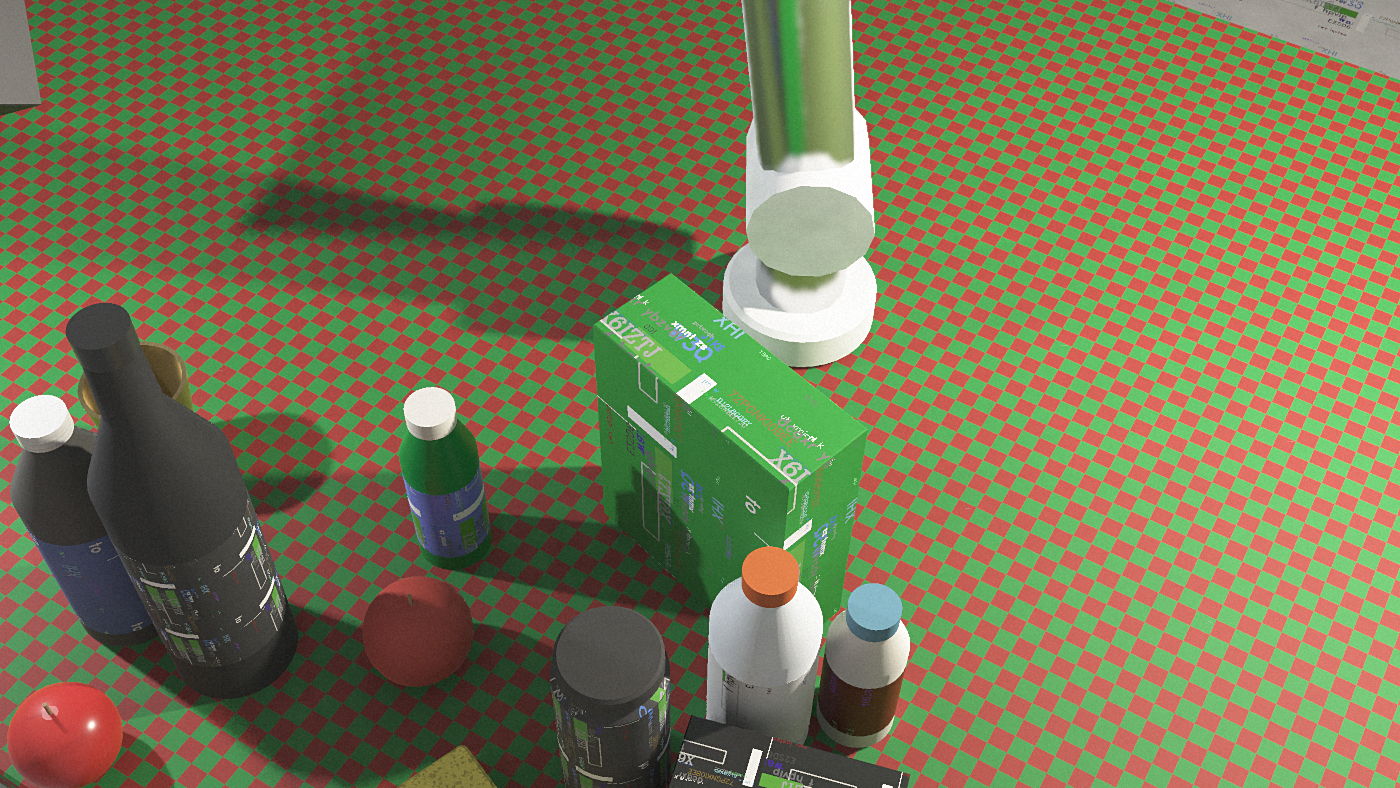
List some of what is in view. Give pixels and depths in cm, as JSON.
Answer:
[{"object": "bottle", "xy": [73, 523], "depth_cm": 87.1}, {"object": "jar", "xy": [612, 701], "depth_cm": 79.8}]

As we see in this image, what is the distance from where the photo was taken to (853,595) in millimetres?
859

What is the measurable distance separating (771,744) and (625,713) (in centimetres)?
9.2

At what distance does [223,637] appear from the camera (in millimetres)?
899

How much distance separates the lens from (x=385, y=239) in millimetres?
1200

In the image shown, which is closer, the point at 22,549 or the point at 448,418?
the point at 448,418

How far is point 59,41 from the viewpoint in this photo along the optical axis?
1.346 m

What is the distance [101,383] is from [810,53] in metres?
0.444

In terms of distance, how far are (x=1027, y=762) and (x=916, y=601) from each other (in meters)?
0.125

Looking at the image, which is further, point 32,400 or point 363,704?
point 363,704

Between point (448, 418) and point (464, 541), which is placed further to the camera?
point (464, 541)

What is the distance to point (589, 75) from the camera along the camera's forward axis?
132.6 centimetres

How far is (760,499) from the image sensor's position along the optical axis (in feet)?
2.797

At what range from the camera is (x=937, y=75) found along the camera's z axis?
1.331m

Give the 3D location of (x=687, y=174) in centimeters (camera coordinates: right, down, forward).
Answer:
(-1.0, -17.6, 125.0)

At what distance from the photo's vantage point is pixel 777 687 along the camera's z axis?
85.1cm

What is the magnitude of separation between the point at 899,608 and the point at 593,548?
0.812ft

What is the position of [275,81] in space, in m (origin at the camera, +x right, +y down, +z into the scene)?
(-0.359, -0.264, 1.316)
